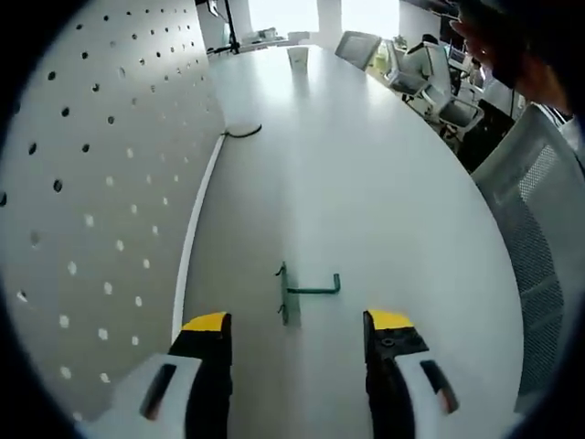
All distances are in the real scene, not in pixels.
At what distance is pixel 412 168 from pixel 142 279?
0.918ft

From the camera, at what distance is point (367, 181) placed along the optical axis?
0.611ft

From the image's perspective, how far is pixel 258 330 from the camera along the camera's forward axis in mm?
119

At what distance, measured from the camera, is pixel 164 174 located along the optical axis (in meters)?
0.123

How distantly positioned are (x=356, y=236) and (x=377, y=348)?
0.099 meters

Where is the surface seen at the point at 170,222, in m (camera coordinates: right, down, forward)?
(-0.100, -0.001, 0.132)

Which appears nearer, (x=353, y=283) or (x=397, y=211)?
(x=353, y=283)

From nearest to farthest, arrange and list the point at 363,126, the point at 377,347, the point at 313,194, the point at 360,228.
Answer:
1. the point at 377,347
2. the point at 360,228
3. the point at 313,194
4. the point at 363,126

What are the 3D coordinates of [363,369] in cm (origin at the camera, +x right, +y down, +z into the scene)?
(4.6, 9.8, 9.8)

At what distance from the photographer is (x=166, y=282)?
117 mm

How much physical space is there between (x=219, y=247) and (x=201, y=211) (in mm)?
50

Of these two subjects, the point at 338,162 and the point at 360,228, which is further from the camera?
the point at 338,162

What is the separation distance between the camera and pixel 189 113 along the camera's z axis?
0.154 m

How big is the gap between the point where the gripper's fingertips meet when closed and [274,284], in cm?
1.9

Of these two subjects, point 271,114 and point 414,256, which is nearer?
point 414,256

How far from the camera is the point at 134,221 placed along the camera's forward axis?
3.55 inches

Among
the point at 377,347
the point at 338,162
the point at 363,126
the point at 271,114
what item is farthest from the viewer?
the point at 271,114

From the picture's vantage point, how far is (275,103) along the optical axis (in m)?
0.310

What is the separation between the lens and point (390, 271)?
0.443 feet

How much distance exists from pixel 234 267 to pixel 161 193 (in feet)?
0.271

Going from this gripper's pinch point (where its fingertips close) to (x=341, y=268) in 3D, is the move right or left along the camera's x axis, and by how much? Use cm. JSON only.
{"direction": "right", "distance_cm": 3.7}

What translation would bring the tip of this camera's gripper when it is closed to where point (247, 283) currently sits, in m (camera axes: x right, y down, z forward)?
(-0.034, -0.006, 0.014)

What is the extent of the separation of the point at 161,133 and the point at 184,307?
141 millimetres

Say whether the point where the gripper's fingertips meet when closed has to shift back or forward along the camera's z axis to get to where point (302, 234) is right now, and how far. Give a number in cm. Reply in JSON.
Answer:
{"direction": "forward", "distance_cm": 3.4}

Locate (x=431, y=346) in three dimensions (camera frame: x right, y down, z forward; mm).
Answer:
(104, 93, 97)

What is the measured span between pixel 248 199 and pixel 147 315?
13.6 centimetres

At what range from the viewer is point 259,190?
0.188m
